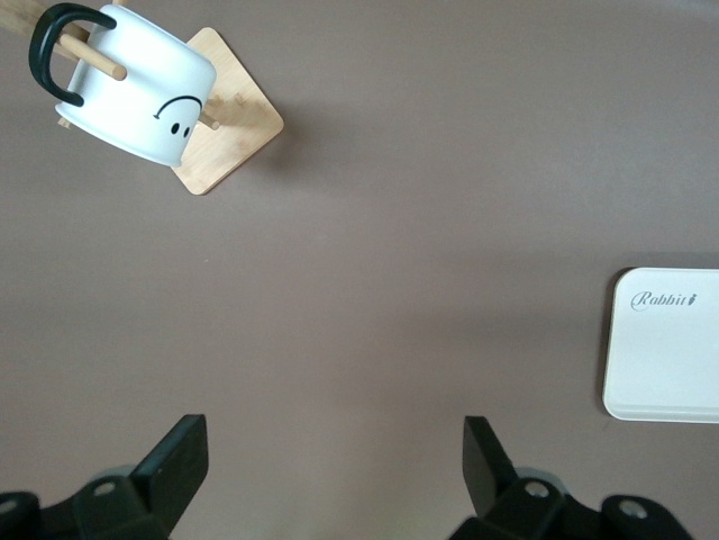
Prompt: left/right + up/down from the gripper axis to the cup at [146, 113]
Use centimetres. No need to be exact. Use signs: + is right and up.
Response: [-15, 17]

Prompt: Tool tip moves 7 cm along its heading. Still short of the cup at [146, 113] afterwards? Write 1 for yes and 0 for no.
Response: 1

